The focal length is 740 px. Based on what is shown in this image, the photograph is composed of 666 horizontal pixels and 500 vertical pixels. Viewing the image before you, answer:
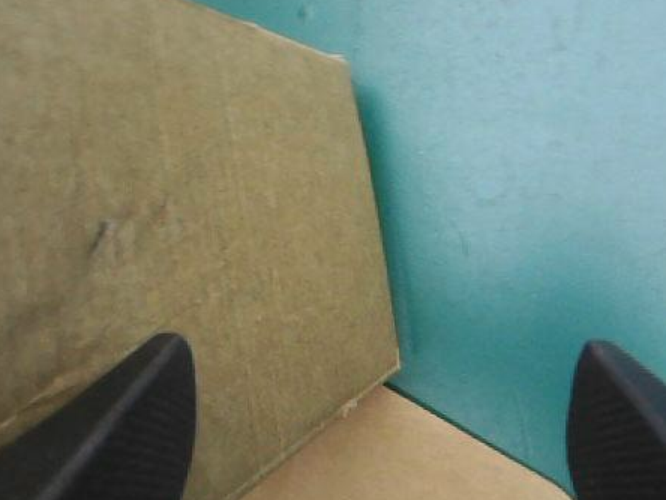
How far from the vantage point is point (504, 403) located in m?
0.245

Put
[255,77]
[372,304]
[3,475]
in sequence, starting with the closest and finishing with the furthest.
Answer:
1. [3,475]
2. [255,77]
3. [372,304]

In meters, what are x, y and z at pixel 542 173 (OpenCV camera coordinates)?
(0.070, -0.025, 0.243)

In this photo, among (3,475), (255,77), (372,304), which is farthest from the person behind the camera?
(372,304)

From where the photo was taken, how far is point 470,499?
245 millimetres

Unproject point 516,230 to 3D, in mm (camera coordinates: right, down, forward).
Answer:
(61, -6, 245)

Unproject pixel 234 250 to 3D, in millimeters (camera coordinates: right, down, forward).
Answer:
(-20, 0, 155)

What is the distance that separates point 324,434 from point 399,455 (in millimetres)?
27

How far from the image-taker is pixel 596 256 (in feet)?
0.778

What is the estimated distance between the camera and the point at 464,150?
0.252m

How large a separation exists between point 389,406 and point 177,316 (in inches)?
5.27

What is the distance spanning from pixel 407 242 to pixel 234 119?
0.110 metres

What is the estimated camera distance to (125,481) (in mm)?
97

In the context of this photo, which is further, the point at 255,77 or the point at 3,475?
the point at 255,77

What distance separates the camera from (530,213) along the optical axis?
0.800 ft

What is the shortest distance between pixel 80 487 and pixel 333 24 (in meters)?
0.216

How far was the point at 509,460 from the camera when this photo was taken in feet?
0.795

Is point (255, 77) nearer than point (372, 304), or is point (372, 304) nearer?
point (255, 77)

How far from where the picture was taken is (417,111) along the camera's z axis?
25.7cm

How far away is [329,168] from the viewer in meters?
0.207

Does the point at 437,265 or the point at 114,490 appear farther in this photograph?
the point at 437,265

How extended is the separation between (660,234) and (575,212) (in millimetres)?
27

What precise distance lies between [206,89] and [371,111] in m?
0.120
